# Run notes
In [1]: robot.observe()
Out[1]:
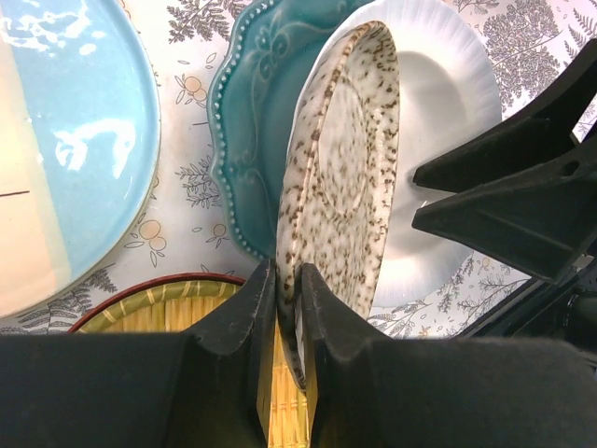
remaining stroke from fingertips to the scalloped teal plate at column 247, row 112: 0.087 m.
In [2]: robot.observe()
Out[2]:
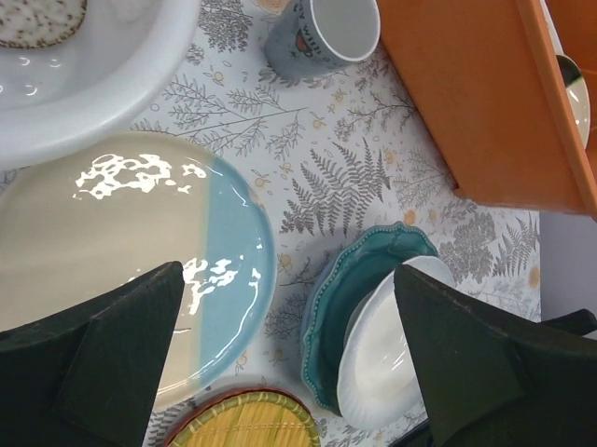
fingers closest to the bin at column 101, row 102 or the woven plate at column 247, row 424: The bin.
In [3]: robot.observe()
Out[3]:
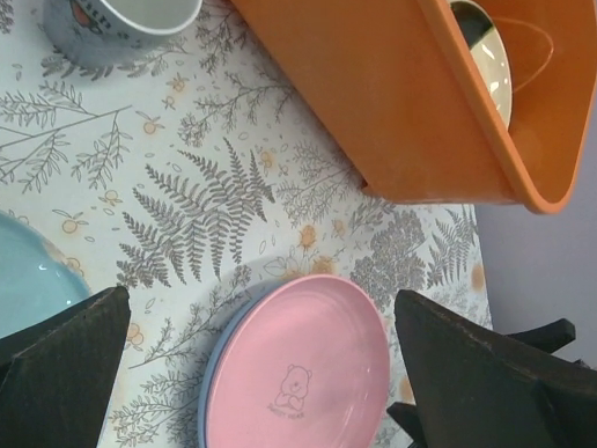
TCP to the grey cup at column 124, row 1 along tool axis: 0.175 m.
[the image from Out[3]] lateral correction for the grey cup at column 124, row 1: Left by 0.076 m.
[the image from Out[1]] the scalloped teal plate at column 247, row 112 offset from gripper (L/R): Left by 0.022 m.
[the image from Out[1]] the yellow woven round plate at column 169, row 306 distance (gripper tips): 0.098 m.
